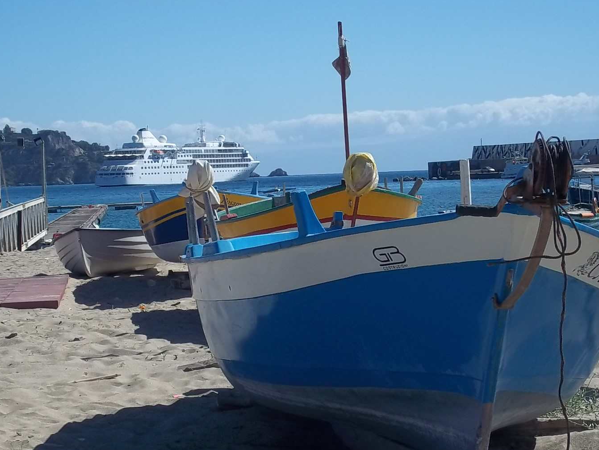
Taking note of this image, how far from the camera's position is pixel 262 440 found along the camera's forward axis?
4.20 m

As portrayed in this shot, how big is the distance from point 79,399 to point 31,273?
7.84 m

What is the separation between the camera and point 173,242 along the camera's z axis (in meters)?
10.7

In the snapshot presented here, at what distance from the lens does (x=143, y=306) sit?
8.66 meters

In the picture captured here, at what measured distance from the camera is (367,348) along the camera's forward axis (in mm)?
3347

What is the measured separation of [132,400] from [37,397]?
67cm

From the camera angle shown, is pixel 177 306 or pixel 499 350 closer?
pixel 499 350

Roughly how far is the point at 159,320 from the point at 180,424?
10.9ft

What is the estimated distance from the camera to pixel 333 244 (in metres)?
3.25

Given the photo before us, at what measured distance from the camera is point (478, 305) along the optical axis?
117 inches

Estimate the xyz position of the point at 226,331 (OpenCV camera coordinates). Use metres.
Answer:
(-0.44, 0.65, 4.35)

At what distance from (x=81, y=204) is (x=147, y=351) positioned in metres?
54.7

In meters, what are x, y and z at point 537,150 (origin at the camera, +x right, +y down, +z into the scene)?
(0.87, -0.28, 2.68)

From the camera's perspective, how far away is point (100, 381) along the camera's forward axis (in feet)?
17.9

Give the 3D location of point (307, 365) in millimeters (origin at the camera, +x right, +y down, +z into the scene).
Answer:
(42, 713, 3659)

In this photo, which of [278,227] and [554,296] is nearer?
[554,296]

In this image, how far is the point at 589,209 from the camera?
84.1ft

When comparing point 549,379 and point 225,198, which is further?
point 225,198

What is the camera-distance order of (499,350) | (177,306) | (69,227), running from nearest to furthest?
(499,350), (177,306), (69,227)

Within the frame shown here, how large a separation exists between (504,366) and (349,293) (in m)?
0.73

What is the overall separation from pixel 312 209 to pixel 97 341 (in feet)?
12.9

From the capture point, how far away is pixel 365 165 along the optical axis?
5195 millimetres

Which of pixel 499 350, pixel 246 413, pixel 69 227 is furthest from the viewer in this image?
pixel 69 227
